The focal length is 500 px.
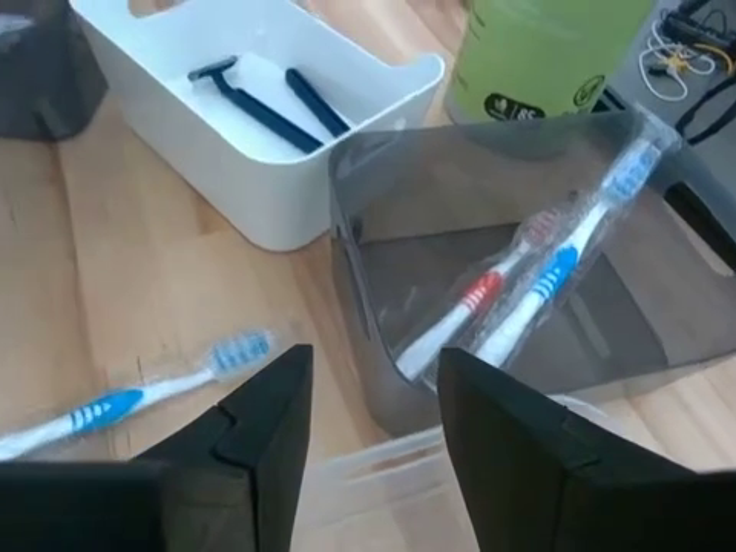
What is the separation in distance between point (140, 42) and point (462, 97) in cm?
22.6

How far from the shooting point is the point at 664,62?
2085 mm

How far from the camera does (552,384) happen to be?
0.270 m

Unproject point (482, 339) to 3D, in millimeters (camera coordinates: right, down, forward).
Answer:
(58, 33, 259)

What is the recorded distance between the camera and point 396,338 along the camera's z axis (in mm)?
274

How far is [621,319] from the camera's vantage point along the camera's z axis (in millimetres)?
298

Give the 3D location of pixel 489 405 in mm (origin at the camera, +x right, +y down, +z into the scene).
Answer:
(19, 20, 79)

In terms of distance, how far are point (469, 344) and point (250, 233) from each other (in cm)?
13.7

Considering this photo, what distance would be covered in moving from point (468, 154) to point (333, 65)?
0.143 m

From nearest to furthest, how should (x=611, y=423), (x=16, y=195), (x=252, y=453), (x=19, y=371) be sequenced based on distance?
(x=252, y=453) → (x=19, y=371) → (x=611, y=423) → (x=16, y=195)

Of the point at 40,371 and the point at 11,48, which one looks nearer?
the point at 40,371

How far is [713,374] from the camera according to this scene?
287 millimetres

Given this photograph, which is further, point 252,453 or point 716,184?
point 716,184

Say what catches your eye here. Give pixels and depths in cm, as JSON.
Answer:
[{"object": "grey tray", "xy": [712, 262], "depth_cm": 27.1}]

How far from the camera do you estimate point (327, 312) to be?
27.7cm

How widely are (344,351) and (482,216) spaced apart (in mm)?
121

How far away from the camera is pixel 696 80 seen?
6.683 ft

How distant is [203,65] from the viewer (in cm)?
37.0
